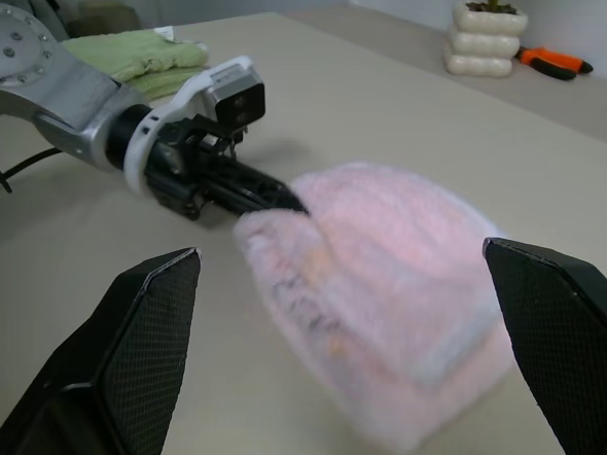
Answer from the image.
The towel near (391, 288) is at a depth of 23.6 centimetres.
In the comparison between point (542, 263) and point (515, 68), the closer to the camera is point (542, 263).
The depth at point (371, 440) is 18.8 centimetres.
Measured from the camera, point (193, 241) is 29.1 centimetres away.
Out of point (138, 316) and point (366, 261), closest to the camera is point (138, 316).
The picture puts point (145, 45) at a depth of 51.4 centimetres.
